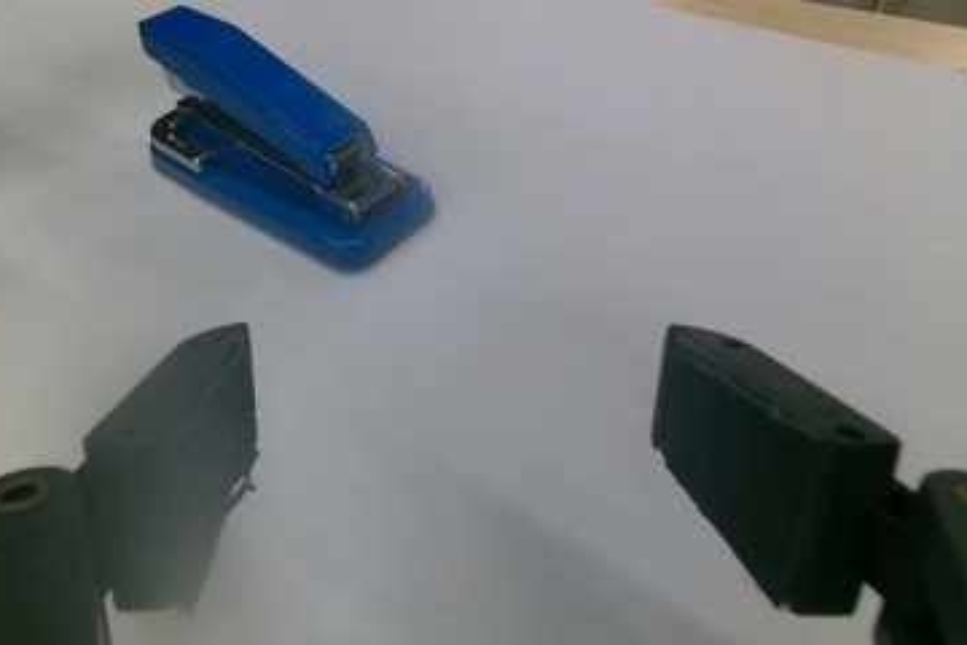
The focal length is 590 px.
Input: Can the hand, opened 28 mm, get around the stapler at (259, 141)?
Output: Nope
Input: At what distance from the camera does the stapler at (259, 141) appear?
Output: About 223 mm.
